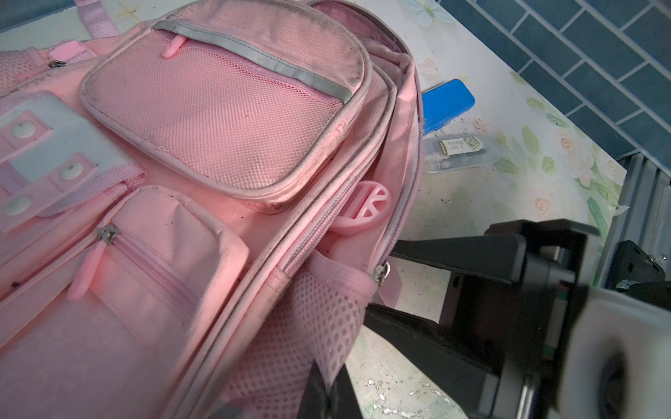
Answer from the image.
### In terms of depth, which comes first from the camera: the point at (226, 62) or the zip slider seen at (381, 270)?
the zip slider seen at (381, 270)

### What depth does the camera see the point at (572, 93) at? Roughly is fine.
45 cm

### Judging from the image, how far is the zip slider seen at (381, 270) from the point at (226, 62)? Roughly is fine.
18 cm

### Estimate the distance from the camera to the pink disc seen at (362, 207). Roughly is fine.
13 cm

